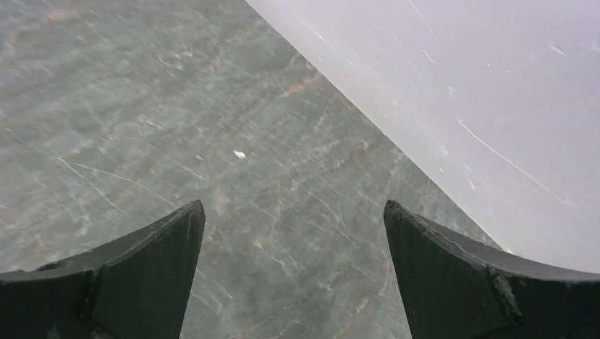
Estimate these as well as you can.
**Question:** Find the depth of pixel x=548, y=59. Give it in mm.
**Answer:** 231 mm

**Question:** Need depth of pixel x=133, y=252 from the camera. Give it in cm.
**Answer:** 8 cm

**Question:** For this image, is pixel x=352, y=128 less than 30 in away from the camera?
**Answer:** yes

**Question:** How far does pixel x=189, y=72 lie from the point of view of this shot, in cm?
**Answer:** 33 cm

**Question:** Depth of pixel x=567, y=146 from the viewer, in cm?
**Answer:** 24 cm

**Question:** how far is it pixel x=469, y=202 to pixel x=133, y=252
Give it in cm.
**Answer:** 32 cm

